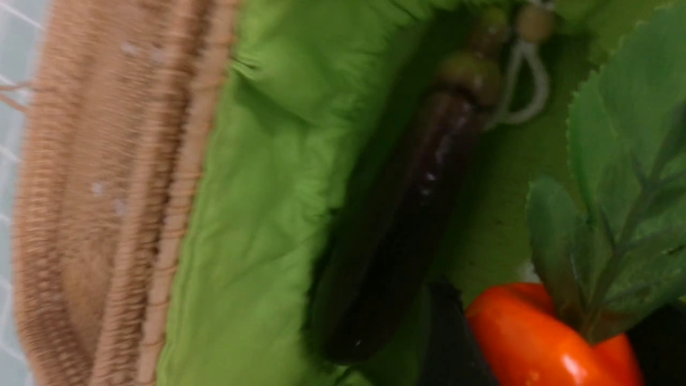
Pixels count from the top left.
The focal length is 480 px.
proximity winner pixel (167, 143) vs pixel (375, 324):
Pixel (167, 143)
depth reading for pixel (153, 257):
7 inches
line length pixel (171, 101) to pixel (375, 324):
5 inches
